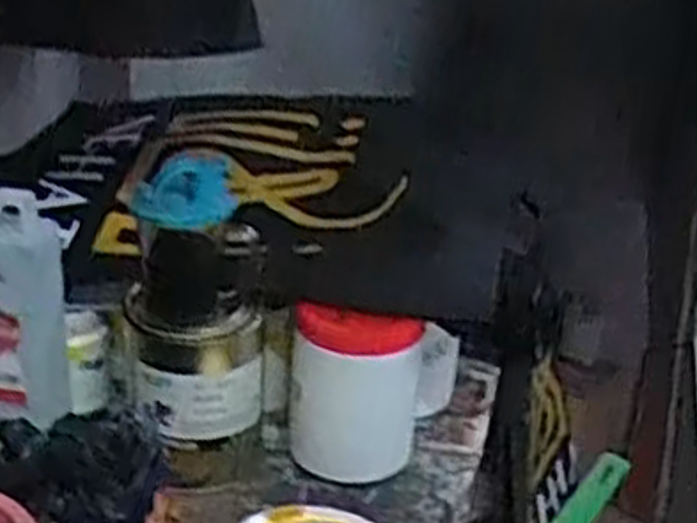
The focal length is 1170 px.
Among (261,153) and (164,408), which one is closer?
(164,408)

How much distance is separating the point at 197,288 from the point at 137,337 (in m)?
0.061

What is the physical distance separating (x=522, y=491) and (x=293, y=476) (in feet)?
1.716

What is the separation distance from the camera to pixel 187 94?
1151mm

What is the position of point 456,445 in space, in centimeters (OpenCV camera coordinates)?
(9.3, 15.9, 101.0)

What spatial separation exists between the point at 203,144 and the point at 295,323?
1.056ft

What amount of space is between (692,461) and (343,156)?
1.720 m

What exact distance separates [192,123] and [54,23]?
0.207 metres

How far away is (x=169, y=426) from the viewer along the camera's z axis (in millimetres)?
892

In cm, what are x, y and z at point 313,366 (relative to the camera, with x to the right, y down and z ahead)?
(-2.9, 8.4, 94.1)

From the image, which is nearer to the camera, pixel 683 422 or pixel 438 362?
pixel 438 362

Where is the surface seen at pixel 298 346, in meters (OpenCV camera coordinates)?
(-0.039, 0.067, 0.923)

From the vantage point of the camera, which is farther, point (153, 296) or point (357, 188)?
point (357, 188)

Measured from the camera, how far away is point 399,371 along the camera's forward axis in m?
0.912

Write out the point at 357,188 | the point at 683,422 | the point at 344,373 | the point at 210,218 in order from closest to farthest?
the point at 210,218 → the point at 344,373 → the point at 357,188 → the point at 683,422

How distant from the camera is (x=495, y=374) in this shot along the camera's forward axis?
1111 millimetres

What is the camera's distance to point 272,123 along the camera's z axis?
1.135m

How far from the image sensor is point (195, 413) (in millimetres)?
891

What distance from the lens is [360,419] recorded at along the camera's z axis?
39.15 inches

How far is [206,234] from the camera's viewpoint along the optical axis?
0.851 m

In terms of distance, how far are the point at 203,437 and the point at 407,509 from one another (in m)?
0.173

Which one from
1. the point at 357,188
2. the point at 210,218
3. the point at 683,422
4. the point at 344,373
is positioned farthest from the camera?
the point at 683,422

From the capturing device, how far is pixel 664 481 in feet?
8.500
